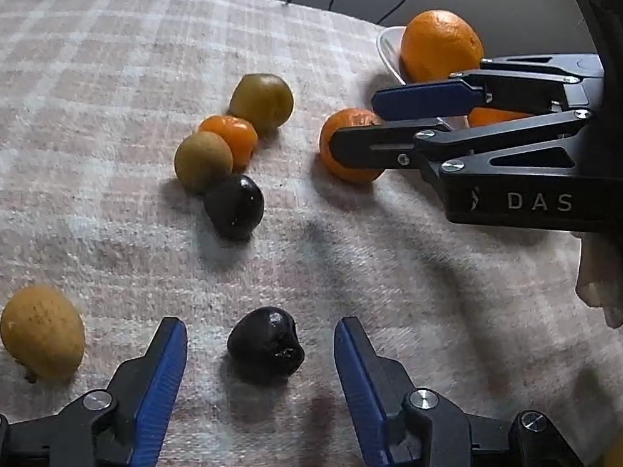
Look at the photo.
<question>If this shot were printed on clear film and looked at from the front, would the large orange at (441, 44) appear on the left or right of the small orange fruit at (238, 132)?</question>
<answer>Right</answer>
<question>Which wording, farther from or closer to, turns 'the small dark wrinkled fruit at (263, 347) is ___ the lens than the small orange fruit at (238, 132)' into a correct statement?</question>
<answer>Closer to</answer>
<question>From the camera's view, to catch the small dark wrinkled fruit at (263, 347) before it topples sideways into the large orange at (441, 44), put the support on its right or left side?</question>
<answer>Right</answer>
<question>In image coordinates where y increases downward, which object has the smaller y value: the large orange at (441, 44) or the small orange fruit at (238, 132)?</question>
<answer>The large orange</answer>
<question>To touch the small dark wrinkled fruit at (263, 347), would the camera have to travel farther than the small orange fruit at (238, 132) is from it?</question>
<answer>No</answer>
